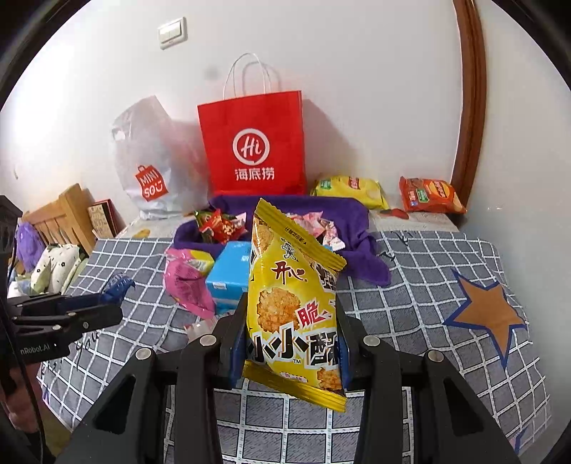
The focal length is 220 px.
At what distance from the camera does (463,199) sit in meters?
0.505

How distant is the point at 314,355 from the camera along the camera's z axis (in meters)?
0.079

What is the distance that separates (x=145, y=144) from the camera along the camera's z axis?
15.19 inches

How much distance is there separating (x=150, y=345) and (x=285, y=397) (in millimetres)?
186

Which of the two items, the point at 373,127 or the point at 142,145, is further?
the point at 373,127

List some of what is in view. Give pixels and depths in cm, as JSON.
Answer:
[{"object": "glossy yellow snack bag", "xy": [293, 307], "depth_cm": 8.5}]

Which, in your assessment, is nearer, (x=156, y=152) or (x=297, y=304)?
(x=297, y=304)

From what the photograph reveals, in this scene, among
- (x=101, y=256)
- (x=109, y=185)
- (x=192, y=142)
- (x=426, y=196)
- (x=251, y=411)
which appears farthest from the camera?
(x=109, y=185)

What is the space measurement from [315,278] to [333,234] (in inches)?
11.24

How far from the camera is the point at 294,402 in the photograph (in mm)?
173

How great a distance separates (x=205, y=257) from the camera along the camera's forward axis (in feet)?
0.915

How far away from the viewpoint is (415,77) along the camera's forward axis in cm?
37.1

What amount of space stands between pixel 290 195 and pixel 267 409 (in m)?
0.424

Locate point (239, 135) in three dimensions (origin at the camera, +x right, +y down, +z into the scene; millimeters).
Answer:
(-111, -232, 430)

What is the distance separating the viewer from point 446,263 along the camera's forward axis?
324mm

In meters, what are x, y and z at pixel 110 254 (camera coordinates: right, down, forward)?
(-0.420, 0.028, 0.386)

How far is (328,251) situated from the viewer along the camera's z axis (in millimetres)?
111

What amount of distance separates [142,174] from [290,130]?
383 millimetres
